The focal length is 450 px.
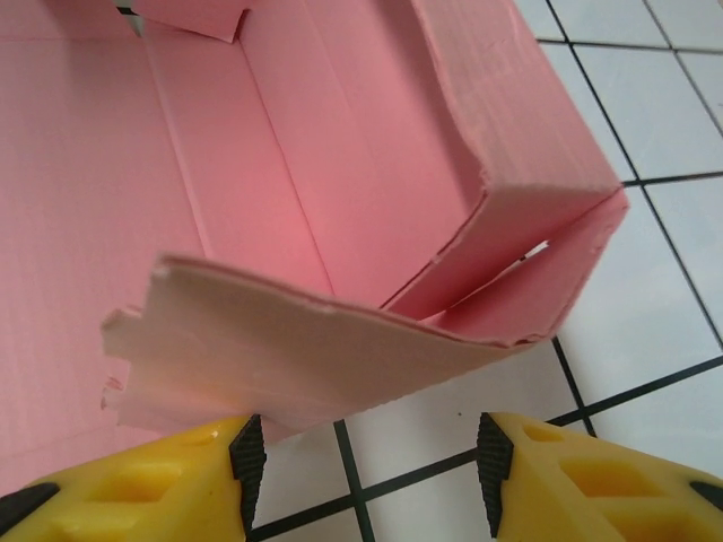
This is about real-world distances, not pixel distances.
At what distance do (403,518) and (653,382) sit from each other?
0.433 feet

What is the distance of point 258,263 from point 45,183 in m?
0.073

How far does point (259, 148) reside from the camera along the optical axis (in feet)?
0.574

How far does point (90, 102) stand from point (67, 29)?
3.4cm

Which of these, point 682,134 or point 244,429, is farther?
point 682,134

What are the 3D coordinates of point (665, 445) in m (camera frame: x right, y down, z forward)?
(0.129, 0.072, 0.187)

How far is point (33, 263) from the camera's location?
135mm

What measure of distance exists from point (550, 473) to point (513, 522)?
18mm

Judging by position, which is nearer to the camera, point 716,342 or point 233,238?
point 233,238

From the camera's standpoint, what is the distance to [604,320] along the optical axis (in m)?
0.201

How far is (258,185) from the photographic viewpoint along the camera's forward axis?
169mm

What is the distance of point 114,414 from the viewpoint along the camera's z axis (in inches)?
5.00

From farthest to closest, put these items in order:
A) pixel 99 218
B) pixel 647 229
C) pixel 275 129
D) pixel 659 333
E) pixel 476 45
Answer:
pixel 647 229 > pixel 659 333 > pixel 275 129 > pixel 99 218 > pixel 476 45

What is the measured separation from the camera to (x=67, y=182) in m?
0.147

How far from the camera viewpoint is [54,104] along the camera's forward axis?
155mm

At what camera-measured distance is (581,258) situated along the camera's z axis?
7.6cm

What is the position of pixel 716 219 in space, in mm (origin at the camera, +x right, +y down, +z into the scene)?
(205, -32, 255)

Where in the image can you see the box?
(338,136)
